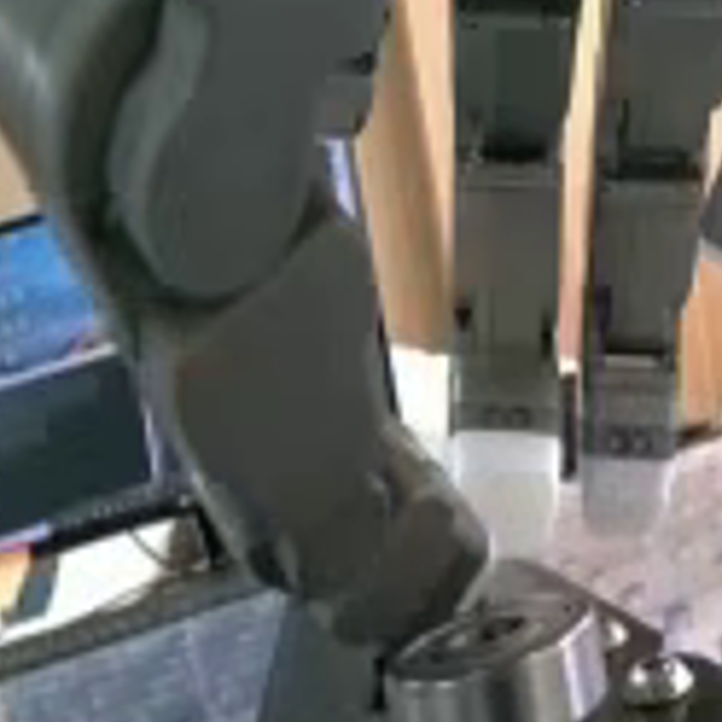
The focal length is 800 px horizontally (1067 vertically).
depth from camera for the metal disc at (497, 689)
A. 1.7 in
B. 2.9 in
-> B
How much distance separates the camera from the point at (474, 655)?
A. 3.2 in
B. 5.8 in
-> A
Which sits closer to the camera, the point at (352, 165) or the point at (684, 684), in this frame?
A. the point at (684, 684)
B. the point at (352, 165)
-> A
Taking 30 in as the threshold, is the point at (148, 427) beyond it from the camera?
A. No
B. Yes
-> B
